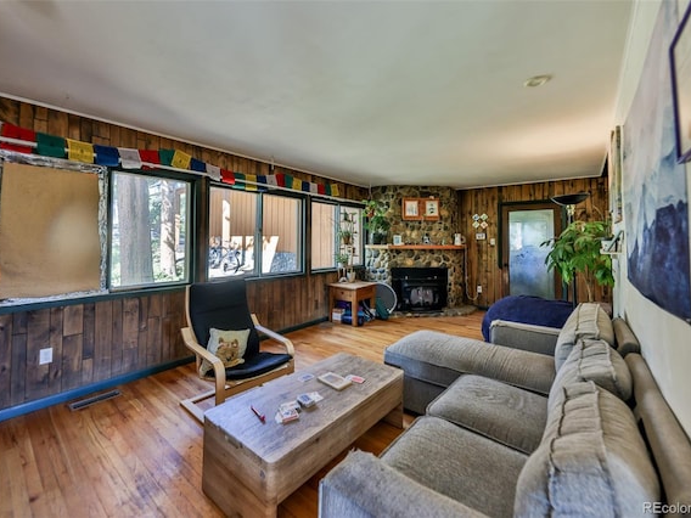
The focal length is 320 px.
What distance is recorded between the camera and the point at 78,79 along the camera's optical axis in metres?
2.04

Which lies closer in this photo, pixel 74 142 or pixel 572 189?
pixel 74 142

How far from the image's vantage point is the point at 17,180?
2.25 meters

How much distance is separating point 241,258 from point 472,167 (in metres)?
3.43

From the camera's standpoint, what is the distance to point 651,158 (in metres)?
1.22

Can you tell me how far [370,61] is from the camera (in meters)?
1.94

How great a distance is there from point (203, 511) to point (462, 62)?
9.22 ft

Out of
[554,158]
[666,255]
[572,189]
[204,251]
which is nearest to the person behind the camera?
[666,255]

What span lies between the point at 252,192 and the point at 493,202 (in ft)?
14.7

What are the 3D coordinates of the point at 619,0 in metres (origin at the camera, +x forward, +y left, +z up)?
(1.53, -1.26, 1.19)

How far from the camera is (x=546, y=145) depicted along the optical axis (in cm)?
366

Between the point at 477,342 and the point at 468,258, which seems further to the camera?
the point at 468,258

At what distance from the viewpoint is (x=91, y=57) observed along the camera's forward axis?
5.97ft

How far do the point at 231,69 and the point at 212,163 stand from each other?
1736mm

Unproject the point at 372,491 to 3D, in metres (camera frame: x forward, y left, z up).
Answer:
(0.91, -0.07, -0.66)

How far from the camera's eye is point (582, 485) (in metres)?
0.70

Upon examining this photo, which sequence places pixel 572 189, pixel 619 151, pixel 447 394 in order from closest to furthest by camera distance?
pixel 447 394 → pixel 619 151 → pixel 572 189

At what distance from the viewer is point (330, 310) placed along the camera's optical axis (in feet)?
16.7

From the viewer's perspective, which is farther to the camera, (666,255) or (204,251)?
(204,251)

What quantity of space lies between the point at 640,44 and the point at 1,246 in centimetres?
399

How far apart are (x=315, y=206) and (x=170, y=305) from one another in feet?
8.42

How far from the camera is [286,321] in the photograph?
4.41 metres

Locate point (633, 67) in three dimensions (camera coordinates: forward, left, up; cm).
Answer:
(175, -151, 101)
